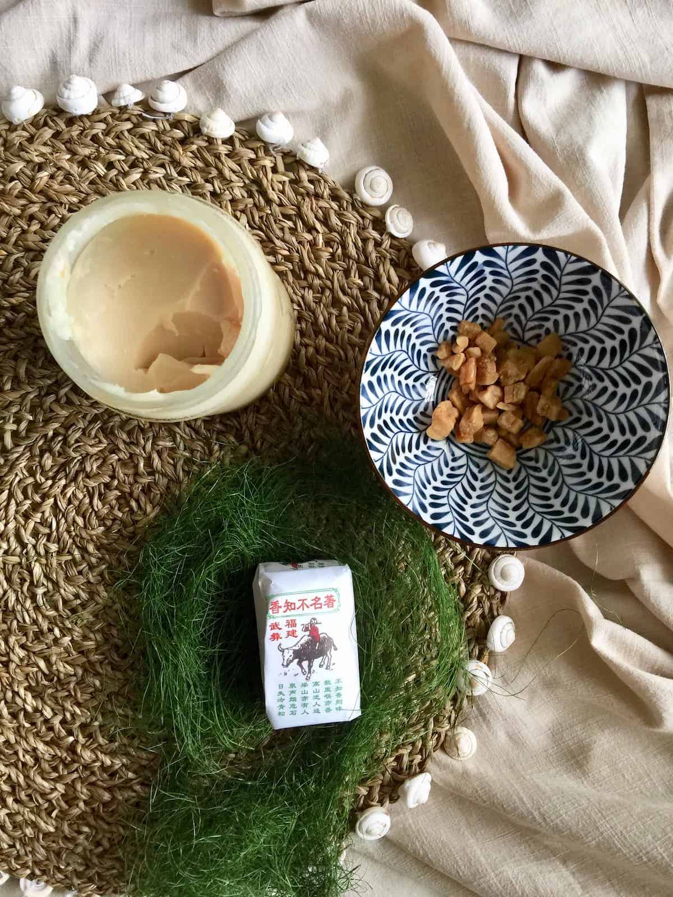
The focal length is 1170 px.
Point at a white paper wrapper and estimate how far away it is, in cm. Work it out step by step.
Location: (308, 643)
Opposite edges: (300, 564), (313, 724)
Size in pixels = sqrt((313 - 300)^2 + (724 - 564)^2) = 161 px
Physical size: about 6.4 cm
Distance from the camera = focal length * physical size / size in pixels = 1170 * 6.4 / 161 = 46.5 cm
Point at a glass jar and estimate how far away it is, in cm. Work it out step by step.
Location: (256, 321)
Opposite edges: (46, 253), (286, 361)
Size in pixels = sqrt((286 - 46)^2 + (361 - 253)^2) = 263 px
Physical size: about 9.6 cm
Distance from the camera = focal length * physical size / size in pixels = 1170 * 9.6 / 263 = 42.7 cm
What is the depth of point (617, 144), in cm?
52.1
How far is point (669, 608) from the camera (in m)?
0.52
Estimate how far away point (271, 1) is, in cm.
49.8
